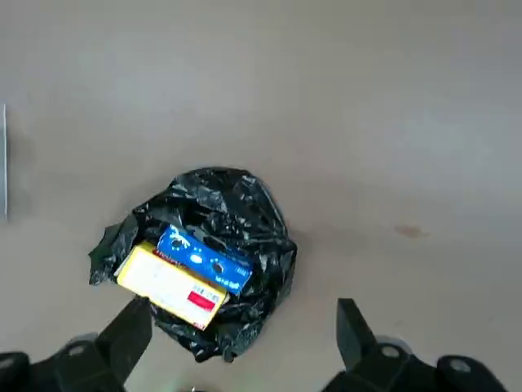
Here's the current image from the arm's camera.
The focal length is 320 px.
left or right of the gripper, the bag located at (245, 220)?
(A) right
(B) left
B
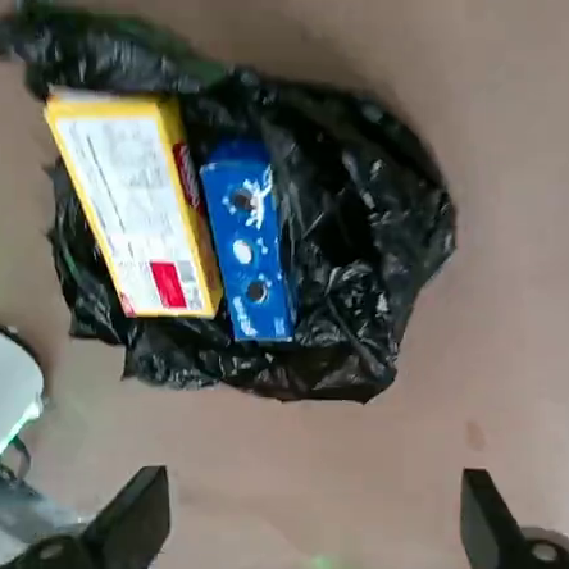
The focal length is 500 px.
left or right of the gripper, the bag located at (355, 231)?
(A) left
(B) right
B
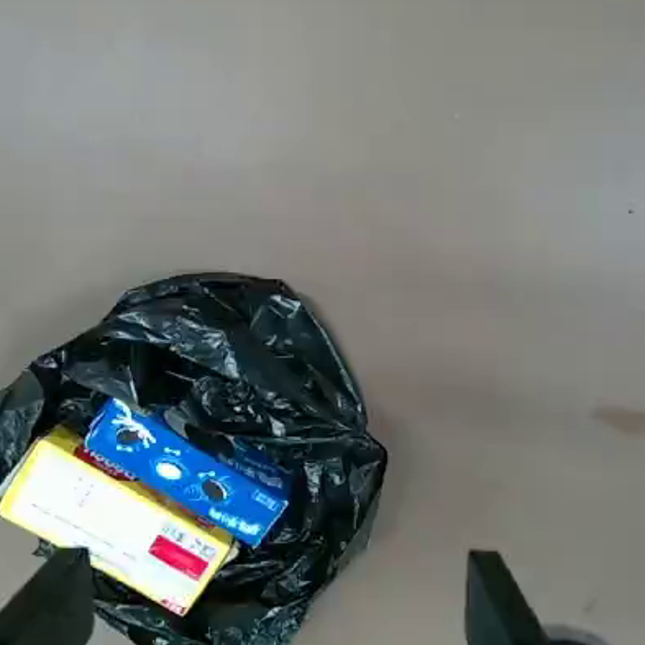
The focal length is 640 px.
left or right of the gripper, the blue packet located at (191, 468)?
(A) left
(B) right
A
